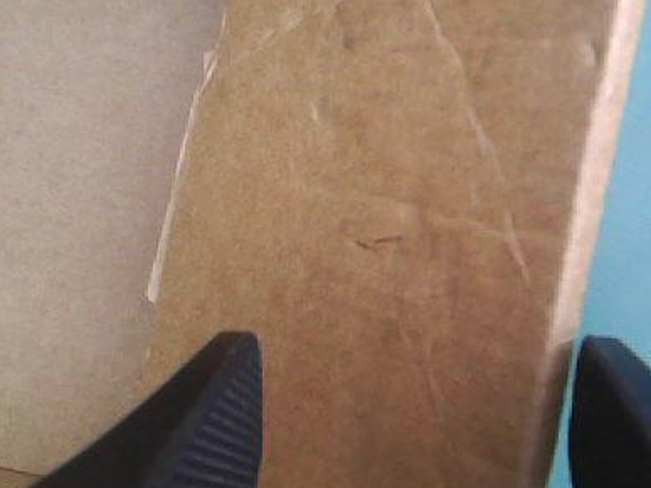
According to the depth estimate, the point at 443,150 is 13cm from the camera.
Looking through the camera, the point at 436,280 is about 13cm away.
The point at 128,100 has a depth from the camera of 23cm.
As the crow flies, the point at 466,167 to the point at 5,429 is 17cm.
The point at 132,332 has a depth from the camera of 23cm.
